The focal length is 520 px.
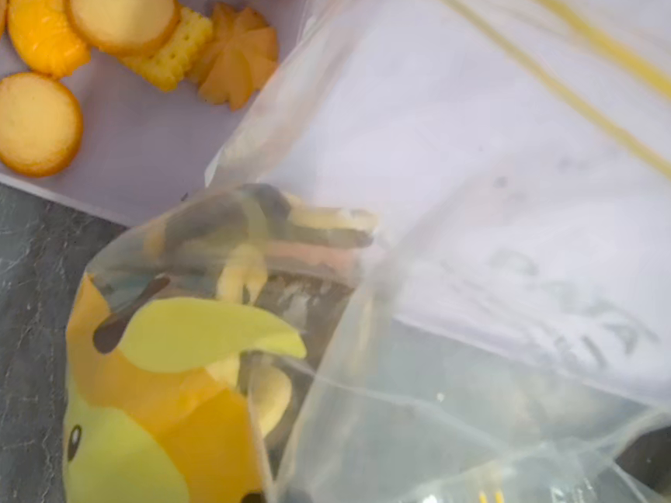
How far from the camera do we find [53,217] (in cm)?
21.0

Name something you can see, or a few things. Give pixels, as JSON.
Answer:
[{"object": "orange-yellow pouch", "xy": [150, 465]}, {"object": "bag", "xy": [529, 141]}]

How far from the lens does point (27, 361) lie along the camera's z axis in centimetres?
20.5

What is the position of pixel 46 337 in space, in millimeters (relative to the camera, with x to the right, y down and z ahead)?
(-121, 34, 207)

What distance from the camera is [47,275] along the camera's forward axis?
20.8 cm

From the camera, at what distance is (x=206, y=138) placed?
0.218 metres

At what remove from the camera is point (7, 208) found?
0.208 meters

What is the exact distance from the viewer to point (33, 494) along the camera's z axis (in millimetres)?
202

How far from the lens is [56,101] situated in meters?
0.199

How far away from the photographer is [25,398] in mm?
204
